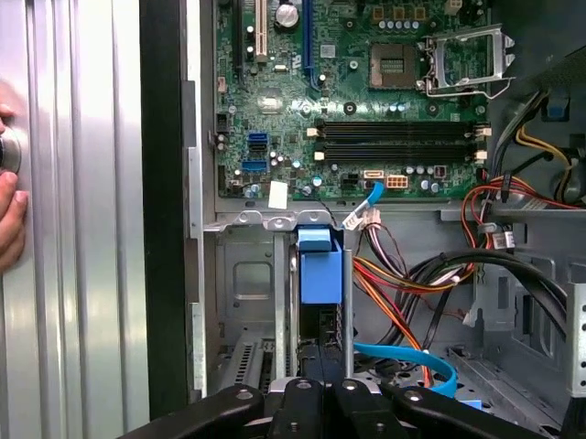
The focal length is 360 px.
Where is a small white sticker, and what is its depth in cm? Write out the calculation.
Location: (278, 193)
Endpoints: (277, 209), (279, 181)
Span in the image = √((279 − 277)² + (209 − 181)²) = 28 px
True span ≈ 2.2 cm
Distance from the camera = focal length × true span / span in the image = 360 × 2.2 / 28 = 28.3 cm
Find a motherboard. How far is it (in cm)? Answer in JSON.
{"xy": [302, 111], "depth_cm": 32.4}
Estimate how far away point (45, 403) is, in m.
0.349
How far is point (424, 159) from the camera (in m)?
0.322
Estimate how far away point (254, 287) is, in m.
0.345
